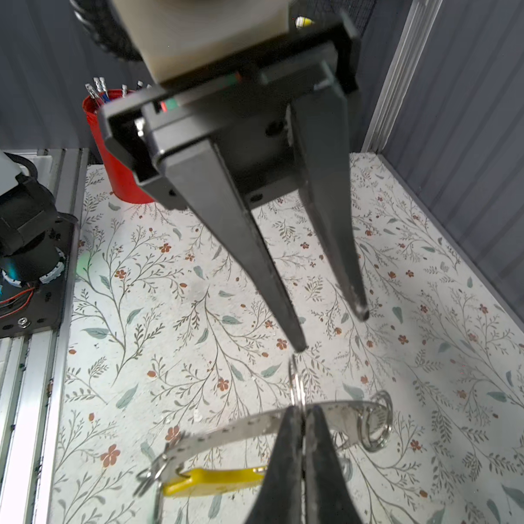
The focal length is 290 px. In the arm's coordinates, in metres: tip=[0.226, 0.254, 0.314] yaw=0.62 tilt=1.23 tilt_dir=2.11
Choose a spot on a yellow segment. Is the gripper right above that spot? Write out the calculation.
Yellow segment: pixel (246, 477)
Spot straight below the gripper: (242, 512)
Gap right in the image: about -0.012 m
Gap up in the image: about -0.001 m
Image right, in the arm's axes = (cos(yaw), sin(yaw)) = (cos(0.62), sin(0.62)) = (0.814, 0.581)
Image up, in the arm's axes = (-sin(yaw), cos(yaw)) = (-0.581, 0.814)
Move = gap right * image right + gap up * image up = -0.012 * (0.814, 0.581) + (-0.001) * (-0.581, 0.814) = (-0.009, -0.008) m
Target = tip + move = (0.226, 0.254) + (-0.009, -0.008) = (0.217, 0.246) m
Length of the move = sqrt((-0.009)^2 + (-0.008)^2) = 0.012 m
Lined up (within 0.02 m)? 0.012 < 0.02, so yes
